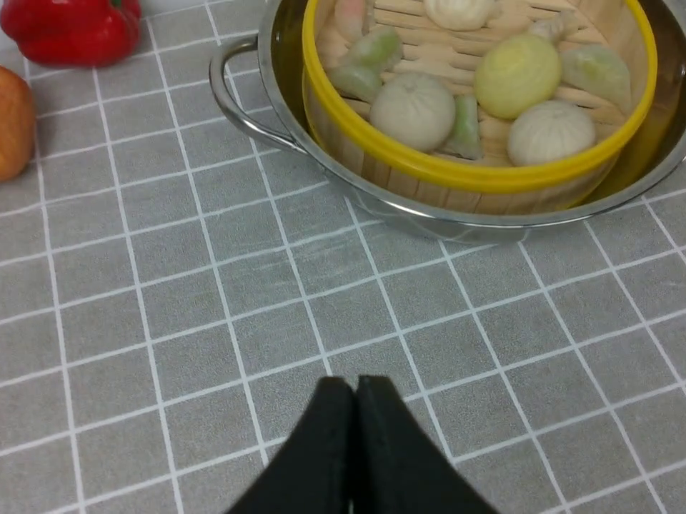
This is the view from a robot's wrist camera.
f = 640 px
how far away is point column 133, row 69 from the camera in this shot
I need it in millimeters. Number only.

480

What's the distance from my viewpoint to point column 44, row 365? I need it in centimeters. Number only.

36.5

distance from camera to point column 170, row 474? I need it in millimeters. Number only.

338

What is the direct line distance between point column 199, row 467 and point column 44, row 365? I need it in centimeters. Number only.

10.8

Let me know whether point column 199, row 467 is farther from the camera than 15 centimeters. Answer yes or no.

Yes.

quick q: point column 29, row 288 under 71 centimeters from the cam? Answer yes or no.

Yes.

